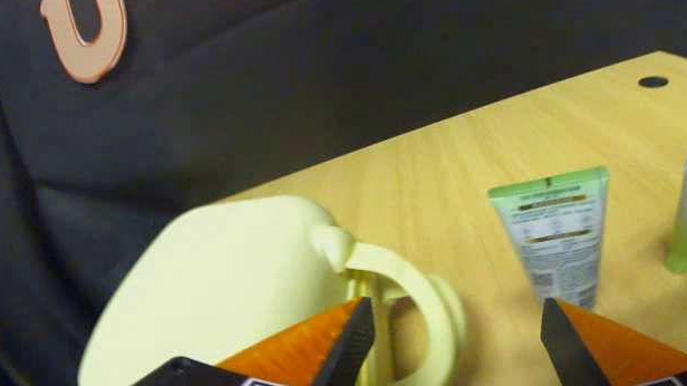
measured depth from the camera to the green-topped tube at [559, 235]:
15.1 cm.
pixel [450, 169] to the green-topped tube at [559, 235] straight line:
34.8 cm.
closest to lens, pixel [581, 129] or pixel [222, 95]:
Pixel [581, 129].
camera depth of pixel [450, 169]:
48.9 cm.
